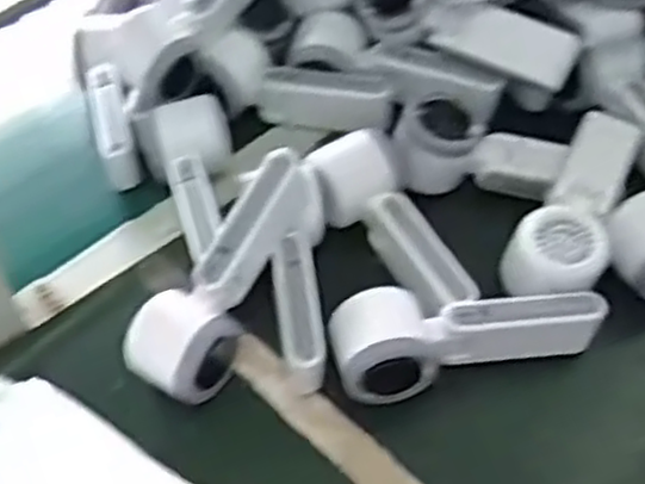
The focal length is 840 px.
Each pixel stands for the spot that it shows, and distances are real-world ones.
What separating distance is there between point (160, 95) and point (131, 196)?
8.0 cm

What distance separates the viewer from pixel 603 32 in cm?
67.0

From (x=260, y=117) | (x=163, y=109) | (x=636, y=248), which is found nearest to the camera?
(x=636, y=248)

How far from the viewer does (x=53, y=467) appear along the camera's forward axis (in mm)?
440

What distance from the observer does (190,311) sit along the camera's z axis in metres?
0.521

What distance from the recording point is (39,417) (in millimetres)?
457

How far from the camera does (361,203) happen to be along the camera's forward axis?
0.608m

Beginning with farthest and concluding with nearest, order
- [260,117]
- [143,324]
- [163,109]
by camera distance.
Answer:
[260,117] > [163,109] > [143,324]

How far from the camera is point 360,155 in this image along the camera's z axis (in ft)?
2.000

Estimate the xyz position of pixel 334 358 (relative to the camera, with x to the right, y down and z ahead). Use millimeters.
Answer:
(7, 74, 529)

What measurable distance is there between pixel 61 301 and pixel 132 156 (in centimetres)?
14.0

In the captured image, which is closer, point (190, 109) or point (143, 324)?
point (143, 324)

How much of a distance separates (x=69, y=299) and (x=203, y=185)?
0.413 ft

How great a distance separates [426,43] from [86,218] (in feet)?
0.979

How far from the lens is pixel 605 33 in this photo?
0.671 meters

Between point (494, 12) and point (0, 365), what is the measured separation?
43.8 cm

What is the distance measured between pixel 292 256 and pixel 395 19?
22.9cm

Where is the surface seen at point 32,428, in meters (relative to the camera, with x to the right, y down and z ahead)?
(-0.163, 0.104, 0.452)

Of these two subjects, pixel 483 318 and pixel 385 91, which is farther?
pixel 385 91

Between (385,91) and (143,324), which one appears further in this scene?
(385,91)

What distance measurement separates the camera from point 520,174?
0.635 meters

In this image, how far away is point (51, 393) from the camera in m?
0.471

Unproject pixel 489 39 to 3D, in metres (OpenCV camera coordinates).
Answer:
(0.122, -0.147, 0.676)
